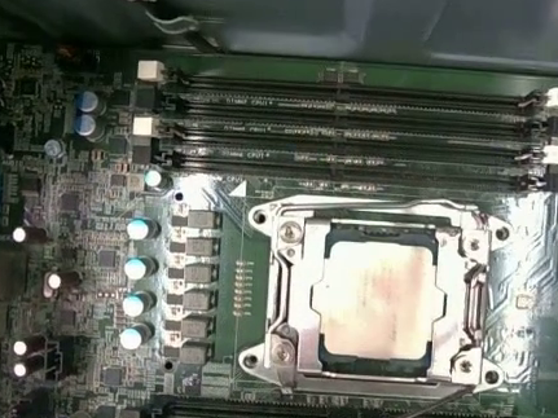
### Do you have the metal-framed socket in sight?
yes

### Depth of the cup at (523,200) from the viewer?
I can't find the cup in this picture.

